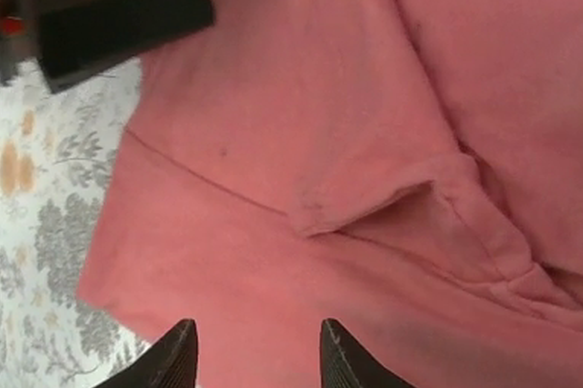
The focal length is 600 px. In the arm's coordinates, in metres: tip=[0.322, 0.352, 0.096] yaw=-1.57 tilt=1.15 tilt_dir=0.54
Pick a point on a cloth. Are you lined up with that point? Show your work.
Cloth: at (460, 148)
Where the gripper would land if lowered vertically: (421, 320)
Gap right in the picture ≈ 0.018 m
Gap up in the picture ≈ 0.053 m
Picture right, in the arm's axes = (cos(yaw), sin(yaw)) = (cos(-1.57), sin(-1.57)) = (0.001, -1.000)
Picture up, in the arm's axes = (-sin(yaw), cos(yaw)) = (1.000, 0.001)
Move = gap right · picture right + gap up · picture up = 0.018 · (0.001, -1.000) + 0.053 · (1.000, 0.001) = (0.053, -0.018) m
New position = tip + move = (0.322, 0.352) + (0.053, -0.018) = (0.375, 0.334) m
Length of the move = √(0.053² + (-0.018)²) = 0.056 m
Lined up (within 0.02 m)? 0.056 ≥ 0.02, so no
